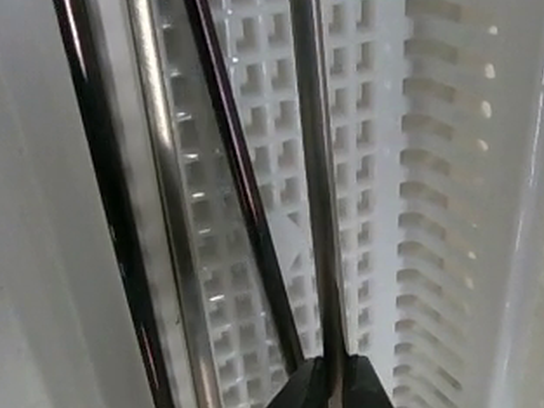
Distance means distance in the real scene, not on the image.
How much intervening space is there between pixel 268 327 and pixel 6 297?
0.066m

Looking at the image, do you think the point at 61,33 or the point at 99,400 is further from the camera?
the point at 99,400

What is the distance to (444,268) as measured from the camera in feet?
0.613

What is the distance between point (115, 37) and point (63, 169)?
0.093 feet

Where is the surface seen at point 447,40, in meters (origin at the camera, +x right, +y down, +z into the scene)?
(0.041, -0.038, 0.161)

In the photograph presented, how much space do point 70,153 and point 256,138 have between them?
0.040 m

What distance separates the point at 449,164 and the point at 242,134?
0.055 m

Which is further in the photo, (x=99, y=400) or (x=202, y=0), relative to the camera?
(x=99, y=400)

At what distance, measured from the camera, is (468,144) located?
0.166m

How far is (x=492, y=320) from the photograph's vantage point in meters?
0.177

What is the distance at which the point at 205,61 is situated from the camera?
0.143 metres

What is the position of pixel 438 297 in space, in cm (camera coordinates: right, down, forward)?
(4.8, 2.7, 19.2)

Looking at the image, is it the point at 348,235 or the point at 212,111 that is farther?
the point at 348,235

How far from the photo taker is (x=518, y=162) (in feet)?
0.512

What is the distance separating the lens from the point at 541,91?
0.478 ft

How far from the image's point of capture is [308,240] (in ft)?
0.587

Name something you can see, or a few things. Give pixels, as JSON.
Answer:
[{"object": "thin dark stick", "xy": [305, 91]}]

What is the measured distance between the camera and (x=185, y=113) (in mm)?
150
